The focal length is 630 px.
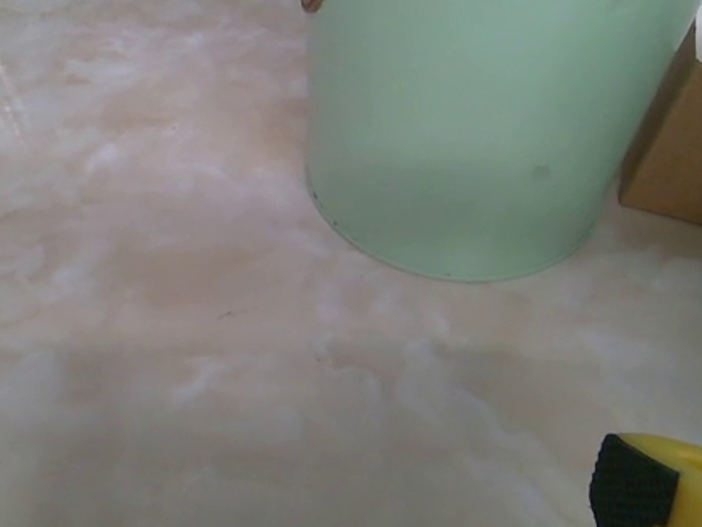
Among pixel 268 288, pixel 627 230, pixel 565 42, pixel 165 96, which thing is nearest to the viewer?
pixel 565 42

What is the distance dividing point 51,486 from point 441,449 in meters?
0.10

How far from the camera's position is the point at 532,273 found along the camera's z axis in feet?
0.68

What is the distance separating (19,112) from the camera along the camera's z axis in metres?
0.25

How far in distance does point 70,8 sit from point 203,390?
231mm

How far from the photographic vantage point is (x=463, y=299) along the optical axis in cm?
20.0

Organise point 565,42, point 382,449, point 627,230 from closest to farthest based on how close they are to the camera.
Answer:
1. point 565,42
2. point 382,449
3. point 627,230

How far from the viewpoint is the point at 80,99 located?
0.834 feet

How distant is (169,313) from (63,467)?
0.173 ft

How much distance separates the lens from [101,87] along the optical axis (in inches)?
10.25

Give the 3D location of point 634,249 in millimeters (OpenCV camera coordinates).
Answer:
(92, -5, 215)

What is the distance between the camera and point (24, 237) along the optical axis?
0.21m

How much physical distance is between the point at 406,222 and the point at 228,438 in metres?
0.08

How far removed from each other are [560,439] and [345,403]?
57 millimetres

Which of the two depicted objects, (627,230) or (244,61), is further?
(244,61)

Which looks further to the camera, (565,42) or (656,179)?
(656,179)

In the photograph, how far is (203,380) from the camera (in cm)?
17.7

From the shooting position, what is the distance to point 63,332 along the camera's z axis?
18.4 centimetres

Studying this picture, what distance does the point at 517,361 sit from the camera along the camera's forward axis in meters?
0.19

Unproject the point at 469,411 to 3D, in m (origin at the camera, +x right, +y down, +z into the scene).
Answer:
(0.032, 0.040, 0.177)

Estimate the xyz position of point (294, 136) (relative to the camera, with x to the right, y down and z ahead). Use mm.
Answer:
(-22, -50, 244)

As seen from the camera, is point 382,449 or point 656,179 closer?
point 382,449

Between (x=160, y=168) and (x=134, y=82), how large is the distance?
0.06m
